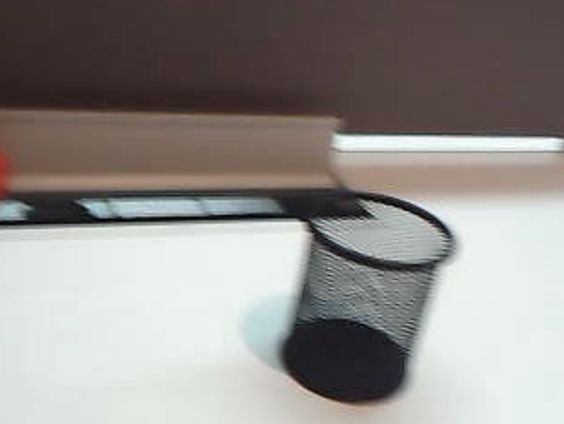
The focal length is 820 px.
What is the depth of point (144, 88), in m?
0.719
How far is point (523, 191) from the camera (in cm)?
81.7
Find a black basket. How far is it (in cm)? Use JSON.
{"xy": [375, 261], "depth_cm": 44.1}
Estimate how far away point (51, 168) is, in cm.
68.5
